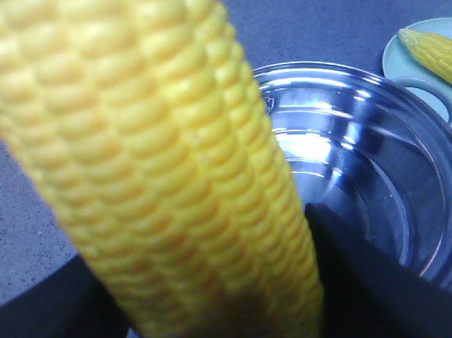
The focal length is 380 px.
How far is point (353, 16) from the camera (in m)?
0.61
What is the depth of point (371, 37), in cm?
57.8
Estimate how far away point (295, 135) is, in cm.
41.1
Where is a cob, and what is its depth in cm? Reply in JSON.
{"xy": [160, 158], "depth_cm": 6.5}
